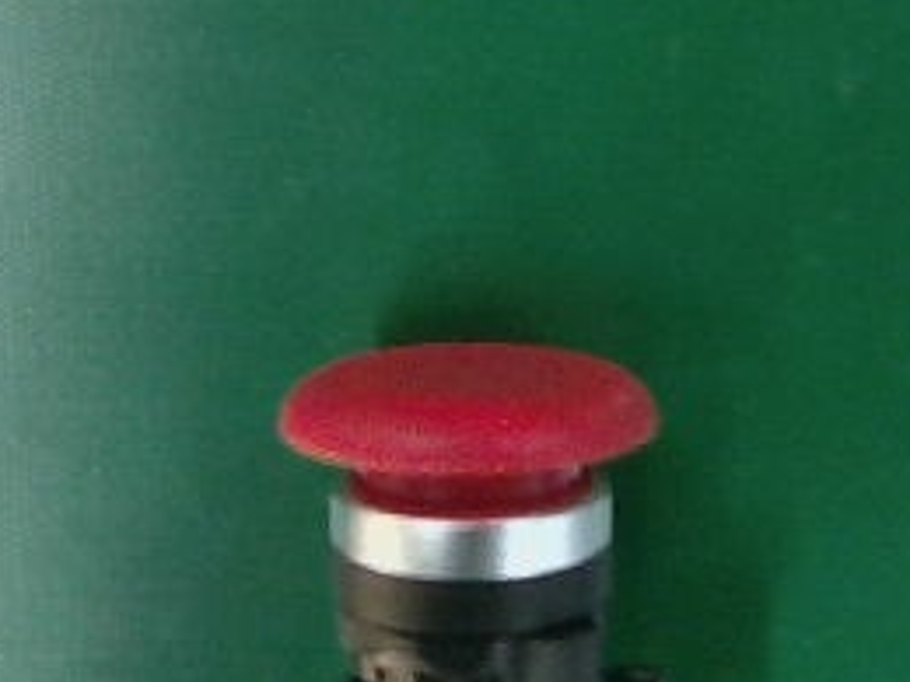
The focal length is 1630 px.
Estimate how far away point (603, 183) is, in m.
0.189
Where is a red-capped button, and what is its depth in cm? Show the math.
Pixel: (446, 424)
Edge pixels: (281, 428), (656, 428)
Span in the image = 656 - 281 = 375 px
Real span ~ 4.0 cm
Distance = focal length * real span / span in the image = 1630 * 4.0 / 375 = 17.4 cm
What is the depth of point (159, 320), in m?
0.188
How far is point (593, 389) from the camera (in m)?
0.177
